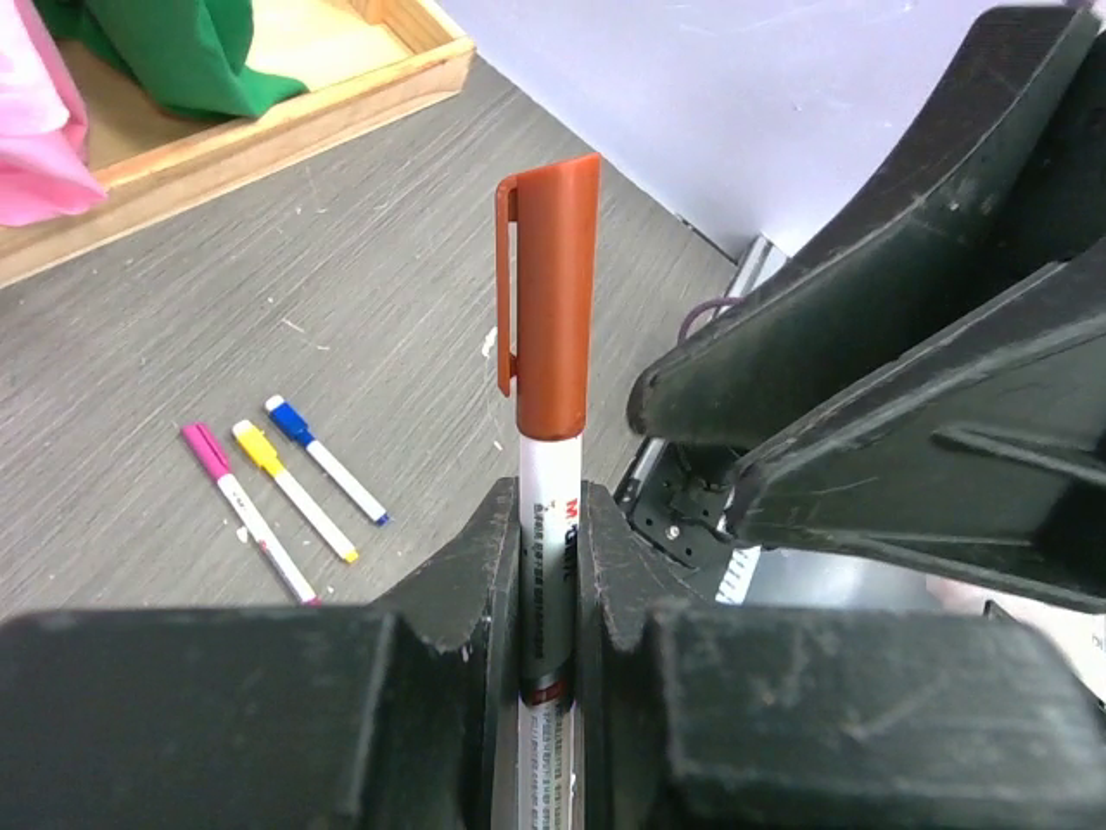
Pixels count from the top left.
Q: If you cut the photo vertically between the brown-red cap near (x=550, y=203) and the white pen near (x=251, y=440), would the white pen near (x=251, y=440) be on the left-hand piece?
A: yes
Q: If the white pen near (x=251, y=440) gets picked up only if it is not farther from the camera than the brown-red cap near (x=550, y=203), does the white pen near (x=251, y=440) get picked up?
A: no
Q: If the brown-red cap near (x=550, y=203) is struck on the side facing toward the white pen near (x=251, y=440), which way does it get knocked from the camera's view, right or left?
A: right
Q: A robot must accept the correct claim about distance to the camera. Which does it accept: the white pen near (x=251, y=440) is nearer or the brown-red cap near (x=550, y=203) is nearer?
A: the brown-red cap is nearer
